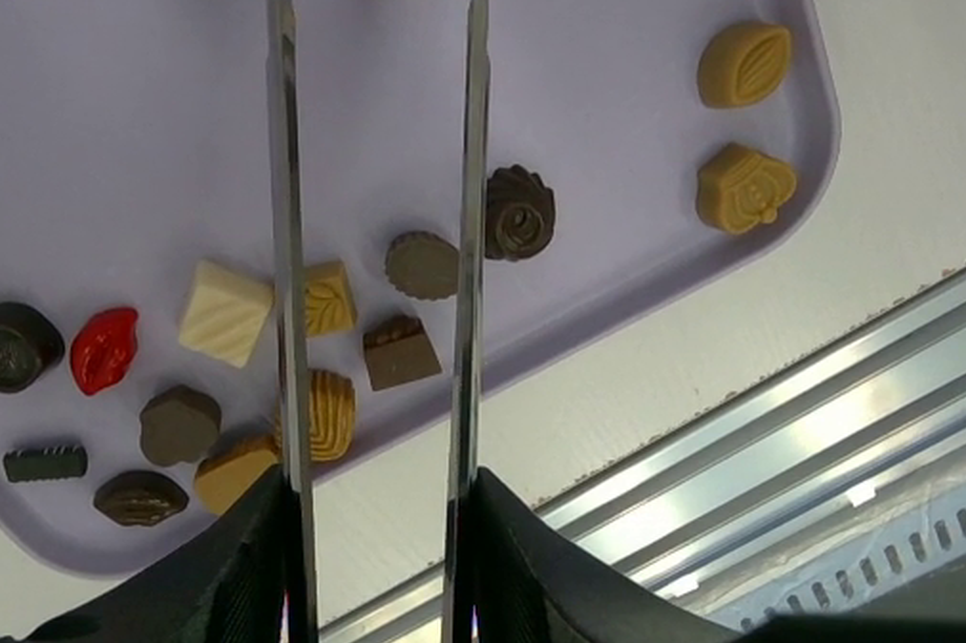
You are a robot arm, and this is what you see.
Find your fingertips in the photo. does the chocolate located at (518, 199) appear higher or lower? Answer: higher
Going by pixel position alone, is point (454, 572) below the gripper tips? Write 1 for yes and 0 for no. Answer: 1
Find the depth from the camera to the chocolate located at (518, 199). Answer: 223 mm
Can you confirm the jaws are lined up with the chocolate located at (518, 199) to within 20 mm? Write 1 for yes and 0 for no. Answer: 0
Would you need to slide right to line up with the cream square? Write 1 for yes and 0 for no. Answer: 0
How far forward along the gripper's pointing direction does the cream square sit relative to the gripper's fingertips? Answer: 88 mm
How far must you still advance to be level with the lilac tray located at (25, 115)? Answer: 120 mm
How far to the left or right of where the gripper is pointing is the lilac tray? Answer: 103 mm left
